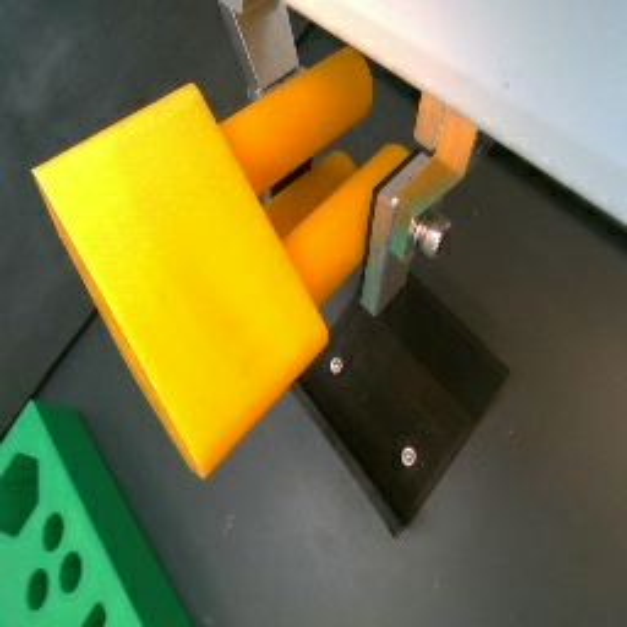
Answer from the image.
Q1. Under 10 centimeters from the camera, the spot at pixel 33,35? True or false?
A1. false

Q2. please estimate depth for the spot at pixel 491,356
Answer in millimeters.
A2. approx. 251 millimeters

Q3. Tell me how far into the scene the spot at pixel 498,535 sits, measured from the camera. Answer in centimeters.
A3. approx. 25.5 centimeters

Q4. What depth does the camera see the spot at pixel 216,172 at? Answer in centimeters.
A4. approx. 9.8 centimeters

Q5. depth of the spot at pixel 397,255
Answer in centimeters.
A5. approx. 11.9 centimeters

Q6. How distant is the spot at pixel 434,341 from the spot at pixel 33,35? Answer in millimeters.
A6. approx. 405 millimeters

